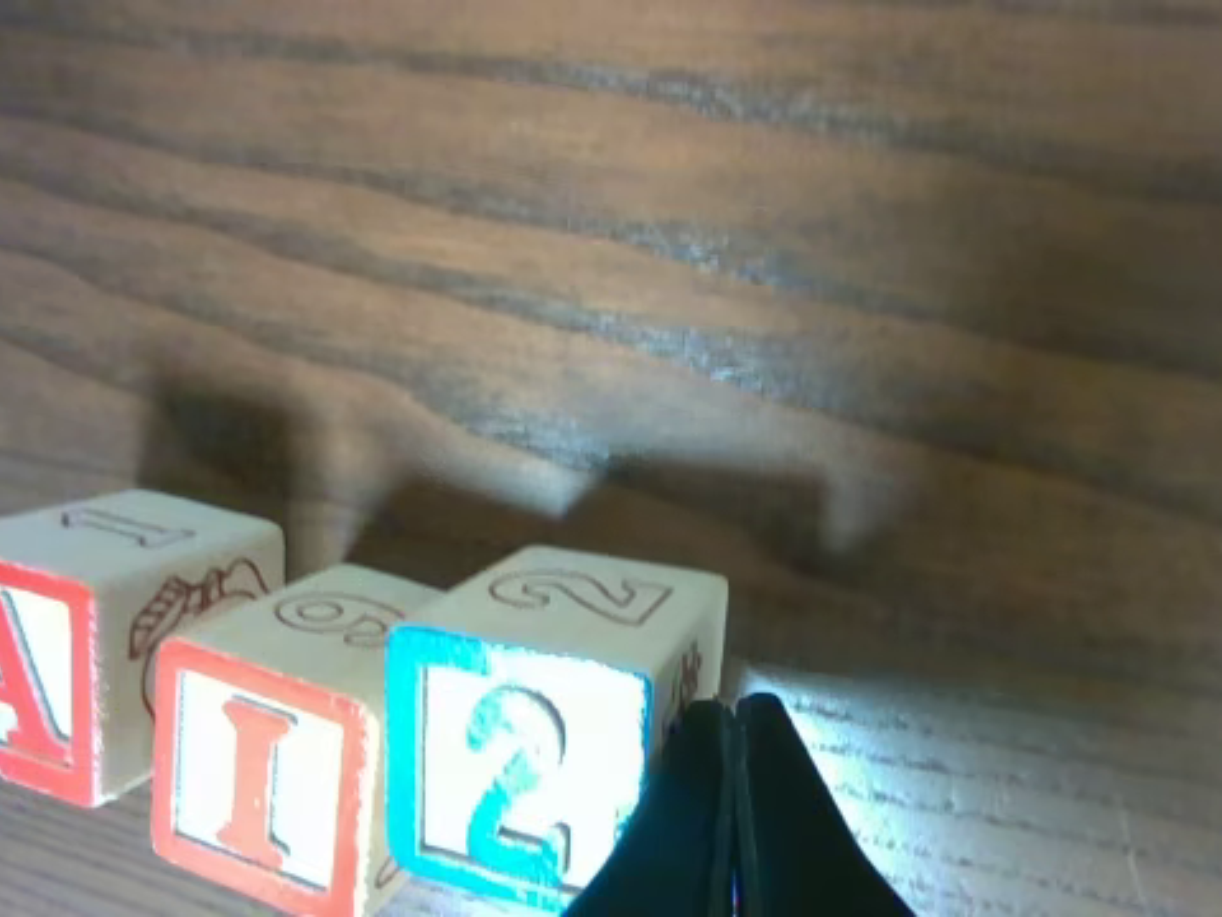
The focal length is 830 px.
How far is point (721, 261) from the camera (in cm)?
10.1
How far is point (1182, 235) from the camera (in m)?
0.088
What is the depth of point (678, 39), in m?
0.098
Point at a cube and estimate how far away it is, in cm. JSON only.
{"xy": [59, 587], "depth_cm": 9.7}
